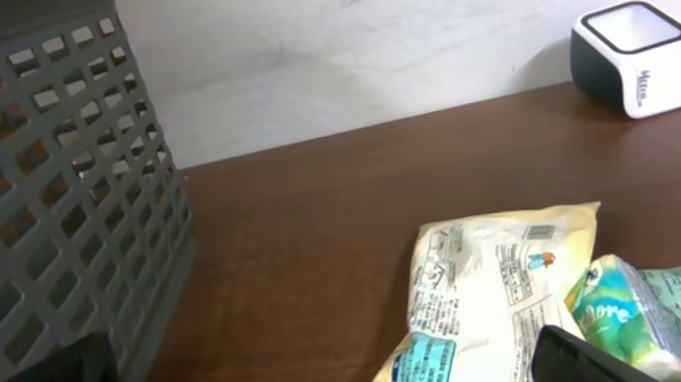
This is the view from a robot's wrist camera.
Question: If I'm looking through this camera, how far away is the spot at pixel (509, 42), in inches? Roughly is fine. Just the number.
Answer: 22

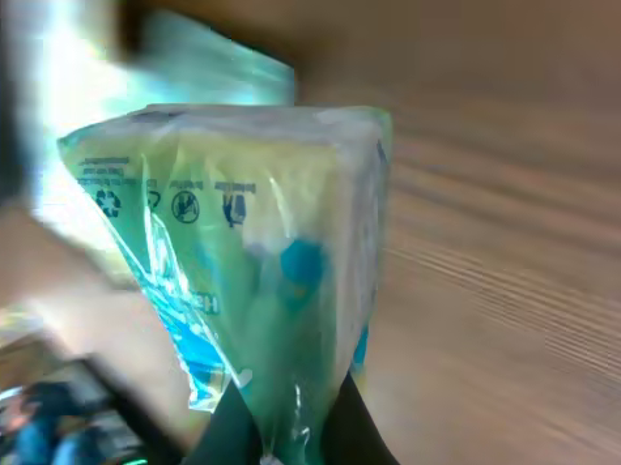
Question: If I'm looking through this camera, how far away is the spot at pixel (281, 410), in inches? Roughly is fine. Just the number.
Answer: 3

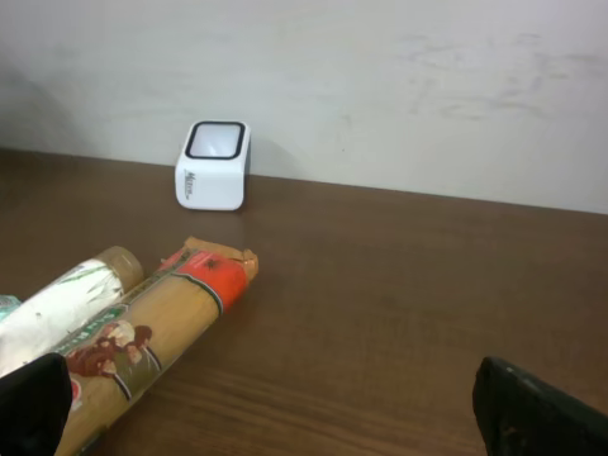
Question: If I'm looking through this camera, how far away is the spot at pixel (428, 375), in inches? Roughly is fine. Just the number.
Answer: 13

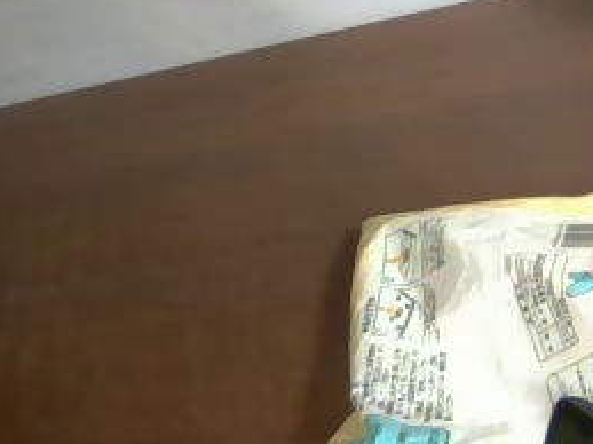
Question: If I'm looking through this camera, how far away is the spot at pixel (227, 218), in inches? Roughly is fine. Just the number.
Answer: 18

